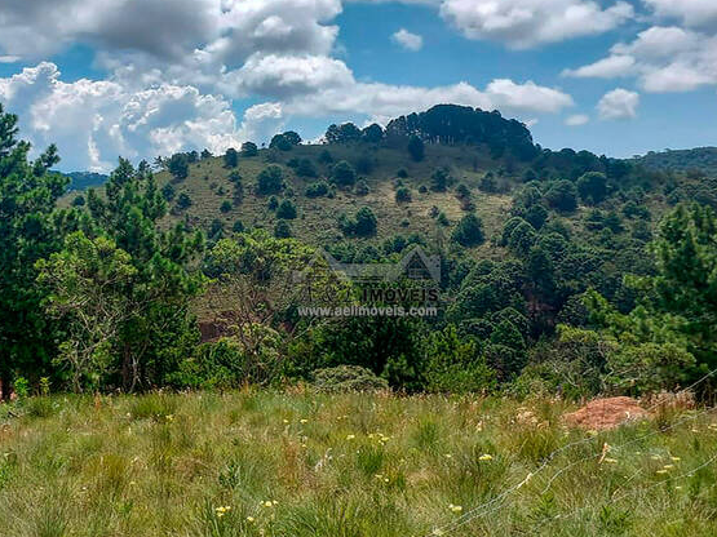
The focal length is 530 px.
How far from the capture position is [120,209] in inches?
925

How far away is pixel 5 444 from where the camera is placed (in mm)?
5493

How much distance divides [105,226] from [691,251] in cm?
2315

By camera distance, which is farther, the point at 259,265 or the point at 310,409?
the point at 259,265

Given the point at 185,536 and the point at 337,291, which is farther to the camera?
the point at 337,291

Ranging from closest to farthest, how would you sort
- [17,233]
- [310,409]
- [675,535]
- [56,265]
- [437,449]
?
[675,535] → [437,449] → [310,409] → [56,265] → [17,233]

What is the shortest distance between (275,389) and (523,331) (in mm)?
52003

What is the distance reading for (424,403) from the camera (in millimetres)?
7475

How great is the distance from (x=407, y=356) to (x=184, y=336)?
11101mm

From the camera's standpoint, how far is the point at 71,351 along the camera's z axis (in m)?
18.4

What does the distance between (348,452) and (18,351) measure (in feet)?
66.9

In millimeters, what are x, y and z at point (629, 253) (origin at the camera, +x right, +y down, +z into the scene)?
(37094, -1998, 71346)

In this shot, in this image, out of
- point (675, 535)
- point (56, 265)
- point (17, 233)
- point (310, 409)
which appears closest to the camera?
point (675, 535)

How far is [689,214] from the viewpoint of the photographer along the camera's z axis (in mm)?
20827

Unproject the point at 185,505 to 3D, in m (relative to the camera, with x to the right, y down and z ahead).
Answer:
(-1.20, 1.64, 3.62)

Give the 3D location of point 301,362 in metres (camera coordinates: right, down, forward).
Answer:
(-2.93, 4.85, 27.07)

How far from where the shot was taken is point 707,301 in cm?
1794

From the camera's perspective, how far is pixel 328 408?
7045mm

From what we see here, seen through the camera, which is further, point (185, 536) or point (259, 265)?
point (259, 265)

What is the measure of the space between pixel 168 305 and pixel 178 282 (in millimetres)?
1819

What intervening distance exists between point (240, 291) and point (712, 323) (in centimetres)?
1818

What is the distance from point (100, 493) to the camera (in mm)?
3811

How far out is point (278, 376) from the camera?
2260 centimetres
